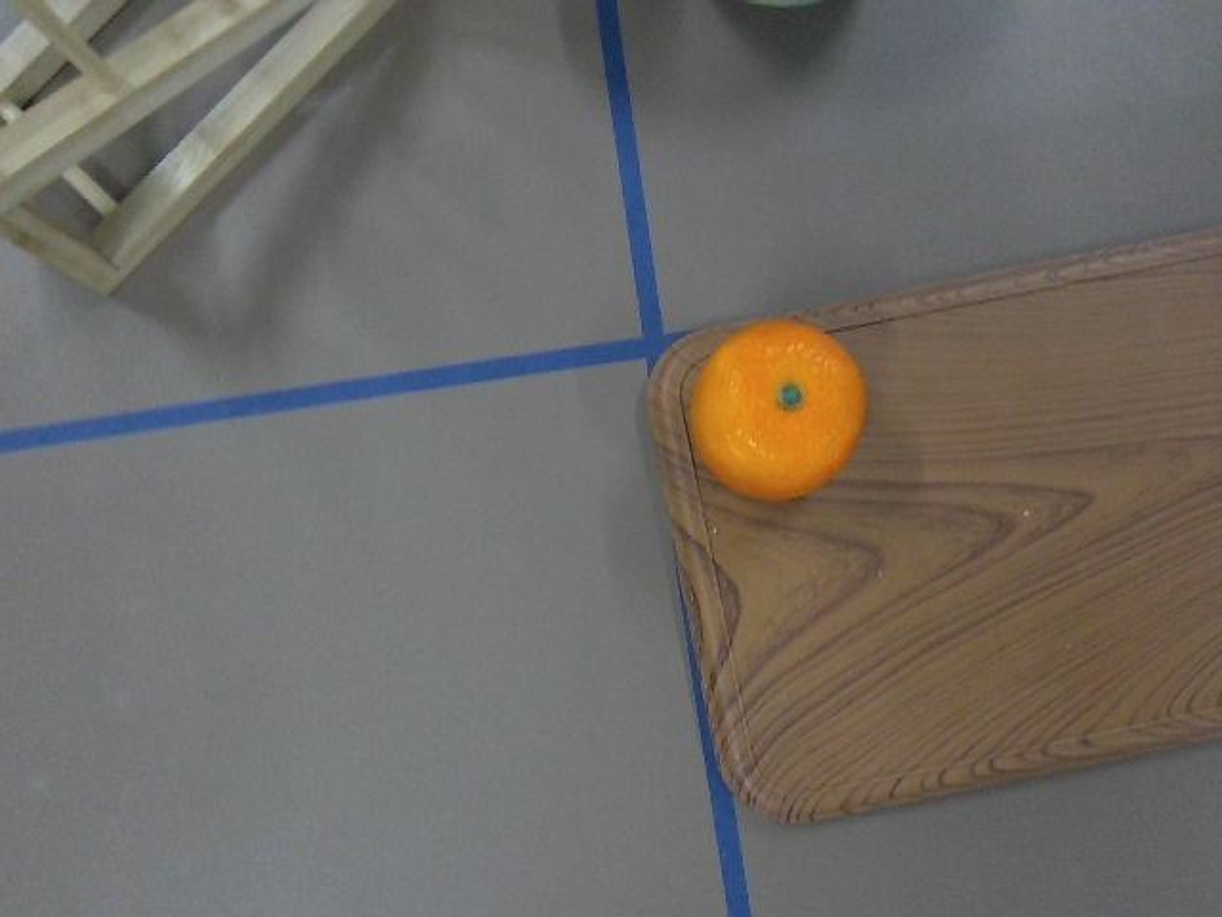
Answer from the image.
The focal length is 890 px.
Find the true width of the orange. Answer in mm.

68 millimeters

Could you estimate how far the brown wooden board is from the camera, in mm?

386 millimeters

distance from camera to the orange, in mm?

345 millimeters

